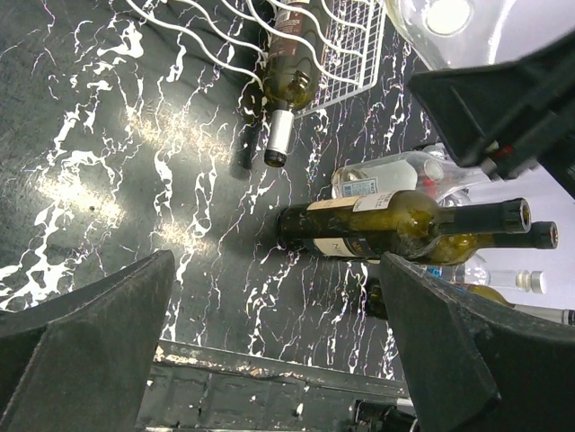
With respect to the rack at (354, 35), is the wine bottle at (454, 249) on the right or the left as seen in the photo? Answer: right
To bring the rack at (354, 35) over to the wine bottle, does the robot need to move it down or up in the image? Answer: down
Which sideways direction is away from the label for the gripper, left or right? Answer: left
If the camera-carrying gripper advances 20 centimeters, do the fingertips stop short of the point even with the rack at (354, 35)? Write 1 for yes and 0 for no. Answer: 1
